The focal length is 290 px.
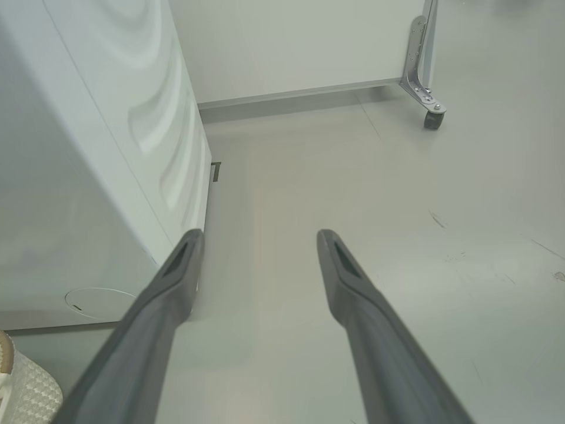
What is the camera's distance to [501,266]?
46.8 cm

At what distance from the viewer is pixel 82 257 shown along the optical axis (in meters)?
0.271

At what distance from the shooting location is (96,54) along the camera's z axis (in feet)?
0.766

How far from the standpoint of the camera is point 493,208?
0.559 meters

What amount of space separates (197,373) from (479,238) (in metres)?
0.492

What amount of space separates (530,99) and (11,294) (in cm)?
120.0

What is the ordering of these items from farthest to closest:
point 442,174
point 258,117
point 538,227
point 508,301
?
point 258,117 → point 442,174 → point 538,227 → point 508,301

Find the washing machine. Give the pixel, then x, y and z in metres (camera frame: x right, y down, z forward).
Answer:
(49, 148), at (-0.166, -0.046, 0.190)

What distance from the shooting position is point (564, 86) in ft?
2.955

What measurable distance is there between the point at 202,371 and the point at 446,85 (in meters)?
1.029

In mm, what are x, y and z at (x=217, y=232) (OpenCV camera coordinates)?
(-126, 39, 539)

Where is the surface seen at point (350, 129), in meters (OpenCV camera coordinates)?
(0.169, -0.209, 0.787)

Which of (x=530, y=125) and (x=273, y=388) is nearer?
(x=273, y=388)

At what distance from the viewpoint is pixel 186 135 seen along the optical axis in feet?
1.647

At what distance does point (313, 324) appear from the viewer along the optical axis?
401 mm

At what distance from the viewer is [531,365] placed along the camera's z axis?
35.7 cm

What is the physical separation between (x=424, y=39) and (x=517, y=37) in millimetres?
742

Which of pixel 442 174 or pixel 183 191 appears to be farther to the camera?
pixel 442 174
